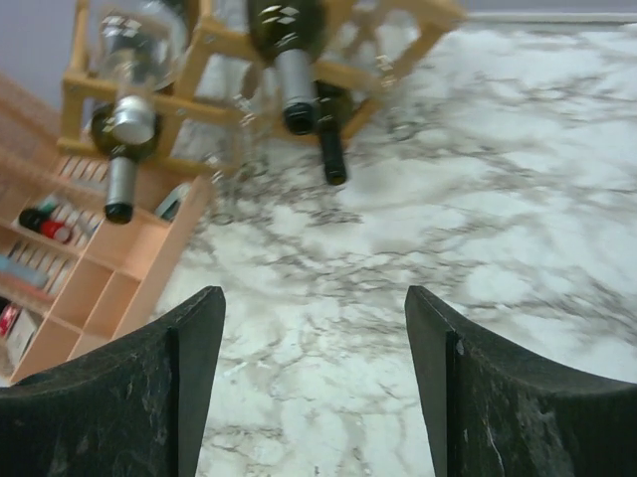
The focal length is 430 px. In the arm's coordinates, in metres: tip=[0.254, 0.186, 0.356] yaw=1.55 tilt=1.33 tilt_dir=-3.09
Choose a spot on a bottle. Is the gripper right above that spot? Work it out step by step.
Bottle: pixel (287, 22)
Spot straight below the gripper: (416, 398)
Offset right in the image ≈ -0.058 m
Offset up in the image ≈ 0.275 m
Image right, in the arm's axes = (cos(yaw), sin(yaw)) = (cos(1.55), sin(1.55)) = (0.021, 1.000)
Image up, in the arm's axes = (-sin(yaw), cos(yaw)) = (-1.000, 0.021)
Move = offset right × image right + offset up × image up = -0.058 × (0.021, 1.000) + 0.275 × (-1.000, 0.021) = (-0.276, -0.052) m
New position = tip + move = (0.254, 0.186) + (-0.276, -0.052) = (-0.022, 0.134) m
Distance to move = √((-0.276)² + (-0.052)²) = 0.281 m
Lined up (within 0.02 m)? 0.281 ≥ 0.02, so no
